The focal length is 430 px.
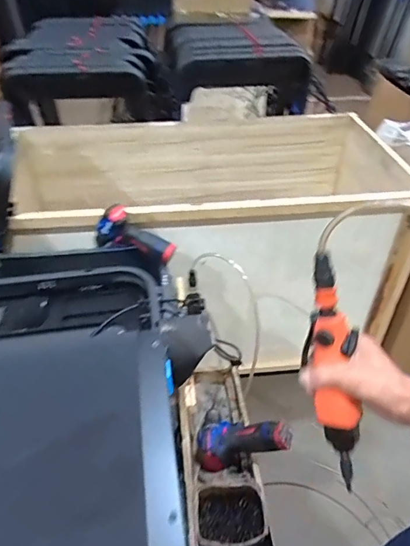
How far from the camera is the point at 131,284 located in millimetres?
814

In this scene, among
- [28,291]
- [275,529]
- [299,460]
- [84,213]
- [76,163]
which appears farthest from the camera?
[76,163]

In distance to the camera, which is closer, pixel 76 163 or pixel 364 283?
pixel 364 283

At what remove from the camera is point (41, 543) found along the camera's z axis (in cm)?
62.2

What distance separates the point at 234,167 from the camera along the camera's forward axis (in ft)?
5.547

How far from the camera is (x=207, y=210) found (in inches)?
43.46

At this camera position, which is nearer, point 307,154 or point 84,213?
point 84,213

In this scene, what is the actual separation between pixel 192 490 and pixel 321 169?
4.268ft

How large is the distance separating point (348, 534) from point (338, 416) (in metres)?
1.009

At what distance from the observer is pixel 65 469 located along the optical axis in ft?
2.222

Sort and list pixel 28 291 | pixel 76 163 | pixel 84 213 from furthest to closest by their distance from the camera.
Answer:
1. pixel 76 163
2. pixel 84 213
3. pixel 28 291

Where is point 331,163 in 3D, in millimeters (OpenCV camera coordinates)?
(483, -417, 1625)

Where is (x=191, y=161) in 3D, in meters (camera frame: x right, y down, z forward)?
(-0.052, -0.428, 1.644)

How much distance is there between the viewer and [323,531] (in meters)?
1.259

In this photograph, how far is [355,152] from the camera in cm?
154.2

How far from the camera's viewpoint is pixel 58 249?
111.4 cm

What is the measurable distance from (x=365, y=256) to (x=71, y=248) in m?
0.882

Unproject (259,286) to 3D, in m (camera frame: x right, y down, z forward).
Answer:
(0.169, 0.041, 1.317)

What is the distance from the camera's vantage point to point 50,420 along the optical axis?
0.701m

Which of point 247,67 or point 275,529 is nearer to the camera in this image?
point 275,529

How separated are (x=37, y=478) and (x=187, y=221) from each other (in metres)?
0.677

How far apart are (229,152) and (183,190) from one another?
0.773 feet

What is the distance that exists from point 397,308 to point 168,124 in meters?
1.043
